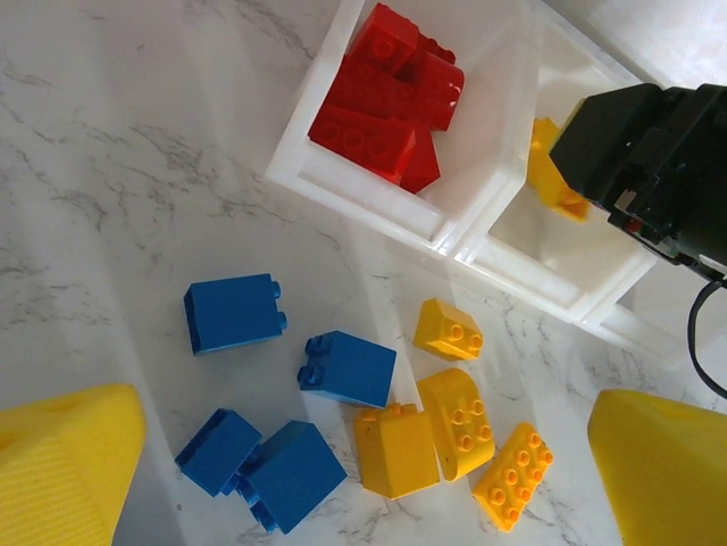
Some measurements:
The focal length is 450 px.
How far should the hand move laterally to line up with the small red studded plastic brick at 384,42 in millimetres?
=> Around 9 mm to the right.
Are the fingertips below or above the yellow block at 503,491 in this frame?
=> The fingertips appear above the yellow block at 503,491 in the frame.
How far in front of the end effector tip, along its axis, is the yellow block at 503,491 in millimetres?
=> Approx. 108 mm.
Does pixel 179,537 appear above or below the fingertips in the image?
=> Pixel 179,537 appears below the fingertips in the image.
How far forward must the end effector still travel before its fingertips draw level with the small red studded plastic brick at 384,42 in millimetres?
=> Approximately 248 mm.
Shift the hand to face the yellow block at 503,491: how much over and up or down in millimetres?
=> 87 mm to the right and 187 mm down, roughly.
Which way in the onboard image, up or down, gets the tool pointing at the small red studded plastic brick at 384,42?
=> Go up to aim at the small red studded plastic brick at 384,42.
